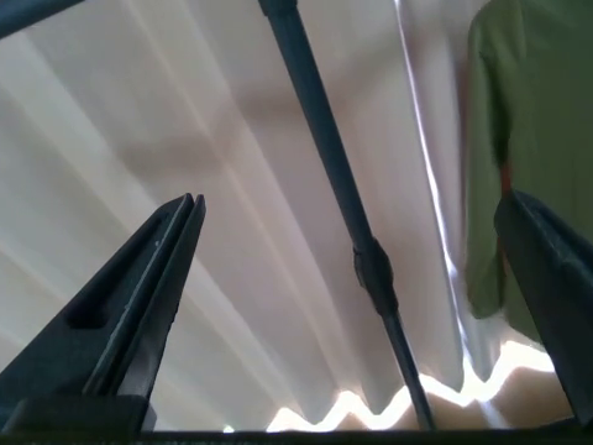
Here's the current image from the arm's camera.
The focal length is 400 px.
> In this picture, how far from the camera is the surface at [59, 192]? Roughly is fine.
The camera is 0.59 m from the surface at [59, 192].
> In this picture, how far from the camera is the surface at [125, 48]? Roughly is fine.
The camera is 0.47 m from the surface at [125, 48].
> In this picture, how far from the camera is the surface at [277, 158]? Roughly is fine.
The camera is 0.59 m from the surface at [277, 158].
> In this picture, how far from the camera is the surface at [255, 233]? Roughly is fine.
The camera is 0.69 m from the surface at [255, 233].
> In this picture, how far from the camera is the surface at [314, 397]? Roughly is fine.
The camera is 1.08 m from the surface at [314, 397].
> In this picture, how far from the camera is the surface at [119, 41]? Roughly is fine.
The camera is 0.47 m from the surface at [119, 41].
